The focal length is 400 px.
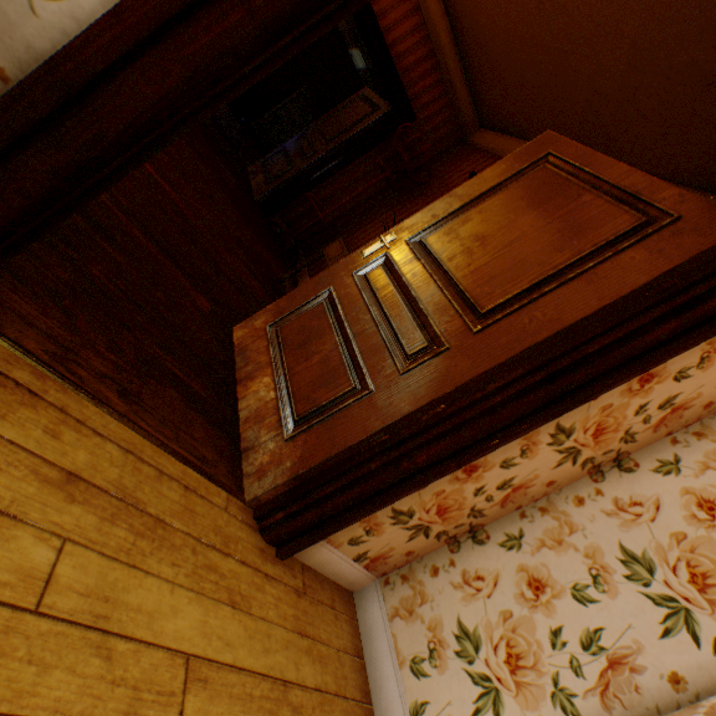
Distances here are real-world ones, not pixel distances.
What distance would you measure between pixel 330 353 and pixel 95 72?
4.76 feet

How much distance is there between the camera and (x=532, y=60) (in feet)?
11.9

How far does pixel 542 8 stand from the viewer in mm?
3163

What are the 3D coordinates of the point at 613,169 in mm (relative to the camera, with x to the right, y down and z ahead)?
(1220, -900, 1867)

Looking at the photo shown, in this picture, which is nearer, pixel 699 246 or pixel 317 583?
pixel 699 246

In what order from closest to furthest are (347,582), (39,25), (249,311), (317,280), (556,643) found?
(39,25) < (556,643) < (347,582) < (317,280) < (249,311)

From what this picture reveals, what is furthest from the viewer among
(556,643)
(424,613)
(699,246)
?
(424,613)

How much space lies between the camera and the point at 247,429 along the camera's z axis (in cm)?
201

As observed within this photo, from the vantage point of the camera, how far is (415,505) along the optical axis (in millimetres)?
1851

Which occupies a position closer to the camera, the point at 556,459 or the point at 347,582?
the point at 556,459

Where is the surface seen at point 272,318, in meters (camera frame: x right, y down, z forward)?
(-0.53, -0.24, 2.48)

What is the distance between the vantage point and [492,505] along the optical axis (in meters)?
1.99

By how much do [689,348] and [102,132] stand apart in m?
1.95

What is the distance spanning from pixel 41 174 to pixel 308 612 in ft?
5.94

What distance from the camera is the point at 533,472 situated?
6.21 ft

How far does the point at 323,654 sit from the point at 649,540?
1.48 metres

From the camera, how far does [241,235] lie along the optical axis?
13.2 feet

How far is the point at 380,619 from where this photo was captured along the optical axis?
204cm

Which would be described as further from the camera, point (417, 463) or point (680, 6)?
point (680, 6)

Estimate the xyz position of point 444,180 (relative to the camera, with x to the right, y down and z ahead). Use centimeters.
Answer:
(114, -234, 519)

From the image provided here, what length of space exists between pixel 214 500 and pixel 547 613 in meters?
1.50

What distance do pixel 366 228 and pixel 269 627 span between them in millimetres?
4843

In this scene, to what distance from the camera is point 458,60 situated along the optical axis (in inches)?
193
